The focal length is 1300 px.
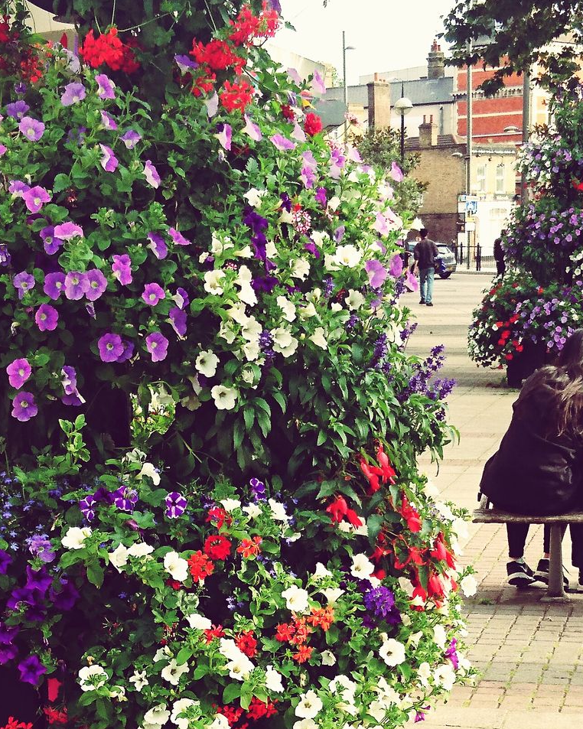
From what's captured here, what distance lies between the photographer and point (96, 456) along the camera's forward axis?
349cm

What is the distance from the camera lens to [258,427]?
3437 mm

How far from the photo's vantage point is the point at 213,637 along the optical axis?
3.20m

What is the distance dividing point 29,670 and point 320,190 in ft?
4.83

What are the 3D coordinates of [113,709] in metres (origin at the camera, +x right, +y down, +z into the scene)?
(-0.43, 0.83, 3.15)

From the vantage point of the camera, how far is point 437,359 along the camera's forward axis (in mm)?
3850

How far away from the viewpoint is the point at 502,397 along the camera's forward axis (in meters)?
14.1

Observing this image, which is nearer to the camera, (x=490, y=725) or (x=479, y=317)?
(x=490, y=725)

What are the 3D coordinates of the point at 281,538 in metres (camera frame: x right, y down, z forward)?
(-0.03, 0.45, 3.39)

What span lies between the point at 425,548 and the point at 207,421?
28.2 inches

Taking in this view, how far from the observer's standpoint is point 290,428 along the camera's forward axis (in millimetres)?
3490

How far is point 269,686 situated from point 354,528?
49 centimetres

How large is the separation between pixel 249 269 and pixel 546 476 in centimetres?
318

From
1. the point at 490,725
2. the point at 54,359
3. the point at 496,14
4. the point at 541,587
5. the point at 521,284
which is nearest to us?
the point at 54,359

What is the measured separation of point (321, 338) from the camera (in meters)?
3.38

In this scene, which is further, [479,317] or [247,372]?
[479,317]

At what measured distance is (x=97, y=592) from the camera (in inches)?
127

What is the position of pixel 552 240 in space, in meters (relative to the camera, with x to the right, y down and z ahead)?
(2.77, -1.31, 13.80)

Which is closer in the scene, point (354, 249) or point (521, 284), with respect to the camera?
point (354, 249)

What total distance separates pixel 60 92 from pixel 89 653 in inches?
56.4

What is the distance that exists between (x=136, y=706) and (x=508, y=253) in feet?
38.3

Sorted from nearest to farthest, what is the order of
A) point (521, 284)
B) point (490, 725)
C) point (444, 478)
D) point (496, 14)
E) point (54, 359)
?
point (54, 359) → point (490, 725) → point (444, 478) → point (521, 284) → point (496, 14)

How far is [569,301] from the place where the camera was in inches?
539
